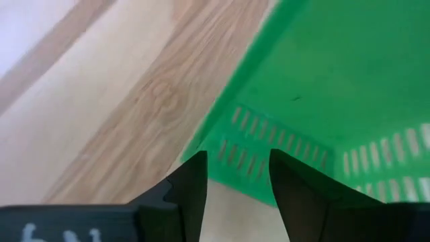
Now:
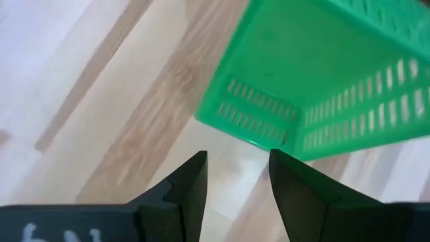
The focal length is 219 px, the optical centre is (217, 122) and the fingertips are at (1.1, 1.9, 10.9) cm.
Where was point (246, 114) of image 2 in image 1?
[258, 158]
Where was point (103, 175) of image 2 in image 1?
out of view
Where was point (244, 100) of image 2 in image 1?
[254, 137]
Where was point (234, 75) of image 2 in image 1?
[243, 101]
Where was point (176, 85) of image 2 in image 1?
[153, 112]
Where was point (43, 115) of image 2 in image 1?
out of view
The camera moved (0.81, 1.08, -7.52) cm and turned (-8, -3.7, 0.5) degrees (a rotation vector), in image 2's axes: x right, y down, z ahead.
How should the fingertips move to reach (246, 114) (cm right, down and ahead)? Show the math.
Same point in image 1: (258, 158)
Lens distortion: small
Corrected for the turn = (258, 158) rotated by (8, 3.7, -0.5) degrees = (272, 127)
Disparity in x = 272 - 246 = 26 px
Pixels from centre = 272 - 217 = 55 px
Depth = (focal length * move right - pixels from centre * move ahead) / disparity = (219 * 0.81 - 55 * (-7.52)) / 26 = (177.39 - (-413.6)) / 26 = 590.99 / 26 = 22.7 cm
Right of the camera = (x - centre x) * depth / focal length = (246 - 217) * 22.7 / 219 = 3.0 cm
Down from the camera = (y - centre y) * depth / focal length = (114 - 122) * 22.7 / 219 = -0.8 cm
Offset = (right, down, depth) - fingertips = (3.0, -0.8, 22.7) - (1.1, 1.9, 10.9) = (1.9, -2.7, 11.8) cm
Between the fingers? no
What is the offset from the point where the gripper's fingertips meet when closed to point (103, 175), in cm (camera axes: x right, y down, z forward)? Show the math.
Same point in image 1: out of view, so can't triangulate
Depth by eye: about 19.3 cm
Right of the camera = (x - centre x) * depth / focal length = (103 - 217) * 19.3 / 219 = -10.0 cm
Down from the camera = (y - centre y) * depth / focal length = (175 - 122) * 19.3 / 219 = 4.7 cm
Offset = (right, down, depth) - fingertips = (-10.0, 4.7, 19.3) - (1.1, 1.9, 10.9) = (-11.1, 2.8, 8.4) cm
Between the fingers? no
